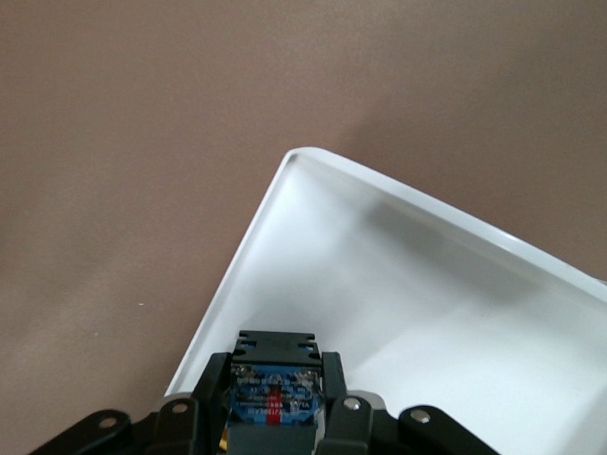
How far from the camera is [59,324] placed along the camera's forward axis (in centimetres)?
23.8

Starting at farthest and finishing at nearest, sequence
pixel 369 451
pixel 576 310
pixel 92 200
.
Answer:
pixel 92 200
pixel 576 310
pixel 369 451

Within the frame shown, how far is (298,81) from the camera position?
9.02 inches

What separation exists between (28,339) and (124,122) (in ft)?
0.487

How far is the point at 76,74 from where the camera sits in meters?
0.218

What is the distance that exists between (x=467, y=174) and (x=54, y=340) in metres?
0.281

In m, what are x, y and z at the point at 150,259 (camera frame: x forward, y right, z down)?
(0.238, -0.095, 0.020)

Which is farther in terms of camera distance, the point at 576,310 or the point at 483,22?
the point at 483,22

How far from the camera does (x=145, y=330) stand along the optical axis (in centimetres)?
24.4

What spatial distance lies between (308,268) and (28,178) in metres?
0.174

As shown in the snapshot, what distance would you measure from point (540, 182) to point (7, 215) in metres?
0.332

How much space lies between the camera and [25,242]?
230mm

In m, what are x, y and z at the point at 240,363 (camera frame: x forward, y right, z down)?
(0.138, -0.023, 0.049)

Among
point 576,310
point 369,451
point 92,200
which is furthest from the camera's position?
point 92,200

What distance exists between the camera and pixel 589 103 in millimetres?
245

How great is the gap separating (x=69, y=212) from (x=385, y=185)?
19.1 centimetres

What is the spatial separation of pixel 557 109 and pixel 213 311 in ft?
0.822

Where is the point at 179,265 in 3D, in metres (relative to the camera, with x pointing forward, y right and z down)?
(0.240, -0.077, 0.024)

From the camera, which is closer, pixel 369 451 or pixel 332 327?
pixel 369 451

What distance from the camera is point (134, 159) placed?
228 millimetres

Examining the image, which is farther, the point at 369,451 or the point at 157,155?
the point at 157,155

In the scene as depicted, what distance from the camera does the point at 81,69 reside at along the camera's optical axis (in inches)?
8.58

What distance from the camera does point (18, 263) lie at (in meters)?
0.231
